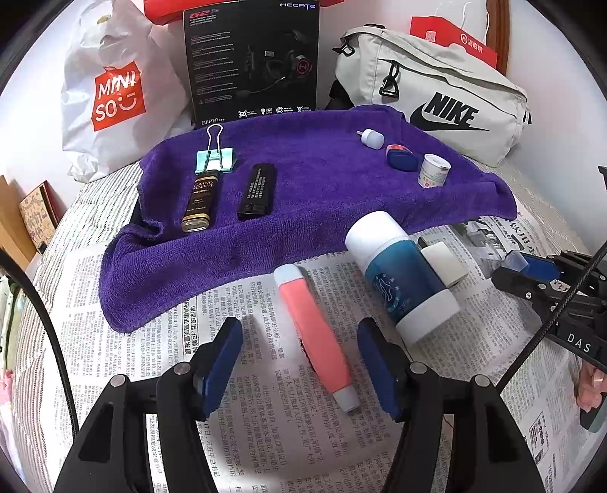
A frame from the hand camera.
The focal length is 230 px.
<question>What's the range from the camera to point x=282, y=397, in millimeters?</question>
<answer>Point x=282, y=397 sits about 99 mm away.</answer>
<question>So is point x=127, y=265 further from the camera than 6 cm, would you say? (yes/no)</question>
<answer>Yes</answer>
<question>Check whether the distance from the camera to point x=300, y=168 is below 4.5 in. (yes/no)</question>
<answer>No</answer>
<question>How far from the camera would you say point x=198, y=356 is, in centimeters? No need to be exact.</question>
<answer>The camera is 8 cm from point x=198, y=356.</answer>
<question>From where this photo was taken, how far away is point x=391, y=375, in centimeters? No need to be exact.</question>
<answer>I'd say 7 cm.</answer>
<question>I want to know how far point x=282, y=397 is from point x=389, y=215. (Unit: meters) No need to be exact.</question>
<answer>Estimated: 0.12 m.</answer>
